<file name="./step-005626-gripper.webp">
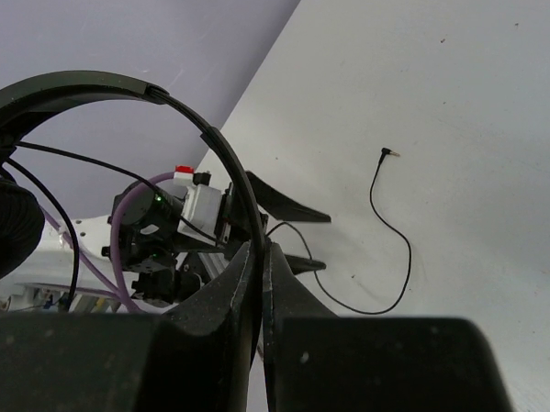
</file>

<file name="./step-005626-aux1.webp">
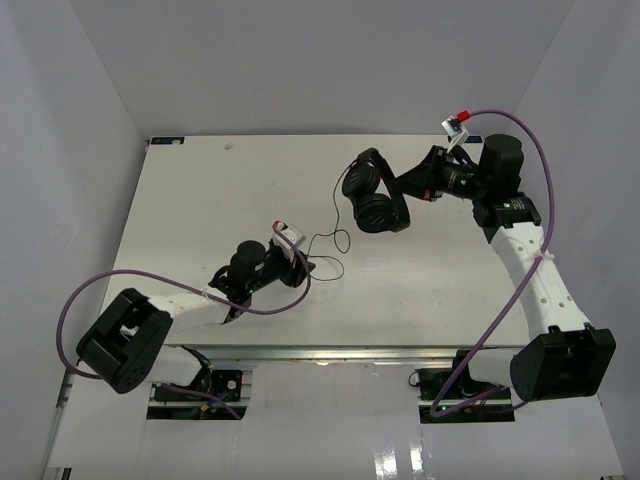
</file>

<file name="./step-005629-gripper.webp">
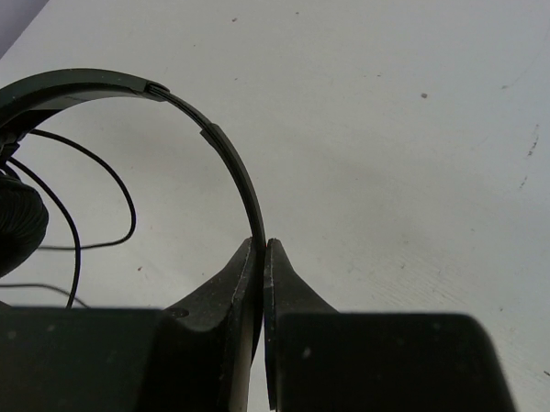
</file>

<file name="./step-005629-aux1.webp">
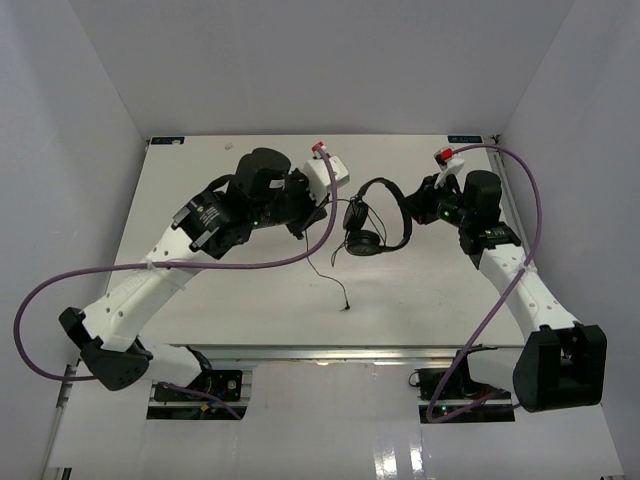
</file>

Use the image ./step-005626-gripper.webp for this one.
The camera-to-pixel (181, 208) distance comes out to 16.3 inches.
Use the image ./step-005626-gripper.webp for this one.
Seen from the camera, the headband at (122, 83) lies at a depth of 4.8 inches.
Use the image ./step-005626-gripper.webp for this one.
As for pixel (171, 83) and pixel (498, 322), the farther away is pixel (171, 83).
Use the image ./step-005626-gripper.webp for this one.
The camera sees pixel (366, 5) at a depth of 25.4 inches.
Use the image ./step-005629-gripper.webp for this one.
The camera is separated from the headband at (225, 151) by 5.0 inches.
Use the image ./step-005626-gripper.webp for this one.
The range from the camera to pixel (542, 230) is 13.8 inches.
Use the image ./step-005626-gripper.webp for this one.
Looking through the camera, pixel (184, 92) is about 32.7 inches away.
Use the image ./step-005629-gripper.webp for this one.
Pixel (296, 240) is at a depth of 14.3 inches.
